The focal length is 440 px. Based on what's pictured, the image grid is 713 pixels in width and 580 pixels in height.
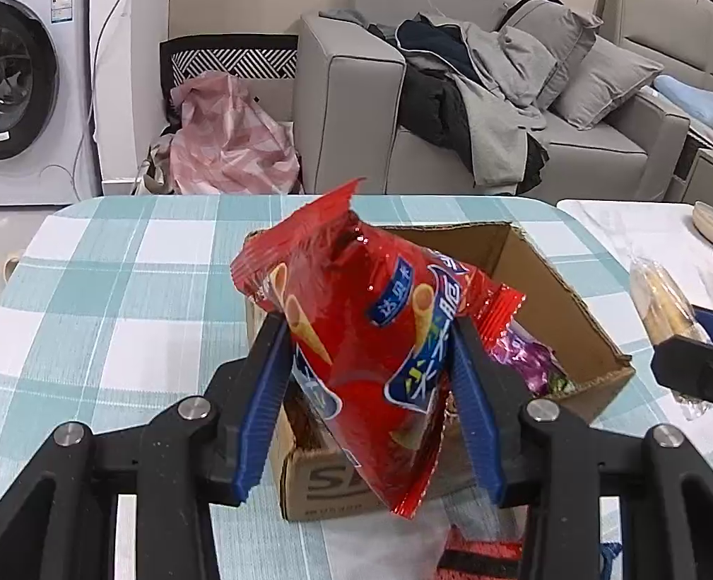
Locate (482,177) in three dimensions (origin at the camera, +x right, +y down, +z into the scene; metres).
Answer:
(0.394, -0.341, 1.278)

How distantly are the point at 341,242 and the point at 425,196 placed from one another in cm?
62.5

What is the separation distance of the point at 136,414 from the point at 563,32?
2012 mm

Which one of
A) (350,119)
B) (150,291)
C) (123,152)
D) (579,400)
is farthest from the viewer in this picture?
(123,152)

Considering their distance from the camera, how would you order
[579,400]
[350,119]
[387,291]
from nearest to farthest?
[387,291]
[579,400]
[350,119]

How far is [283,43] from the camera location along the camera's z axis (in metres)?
1.87

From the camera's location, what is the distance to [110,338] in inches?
15.71

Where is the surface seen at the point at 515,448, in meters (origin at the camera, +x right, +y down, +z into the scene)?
(0.029, 0.031, 0.075)

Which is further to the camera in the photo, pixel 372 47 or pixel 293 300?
pixel 372 47

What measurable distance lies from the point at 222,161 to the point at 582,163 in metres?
1.47

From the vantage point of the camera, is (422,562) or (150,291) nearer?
(422,562)

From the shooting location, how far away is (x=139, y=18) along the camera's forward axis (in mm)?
1208

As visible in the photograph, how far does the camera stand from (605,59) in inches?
62.58

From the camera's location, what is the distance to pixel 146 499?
0.193ft

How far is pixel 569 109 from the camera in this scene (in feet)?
5.52

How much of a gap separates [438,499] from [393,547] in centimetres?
5.8

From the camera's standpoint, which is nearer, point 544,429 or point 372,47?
point 544,429

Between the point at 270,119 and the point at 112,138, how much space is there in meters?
0.81

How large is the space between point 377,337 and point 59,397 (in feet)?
1.22

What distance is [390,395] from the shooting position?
0.11 m

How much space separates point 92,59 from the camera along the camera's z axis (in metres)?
1.12

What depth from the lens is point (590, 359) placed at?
0.31 meters

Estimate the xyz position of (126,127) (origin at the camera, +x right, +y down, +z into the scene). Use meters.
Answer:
(-0.843, -0.551, 1.336)
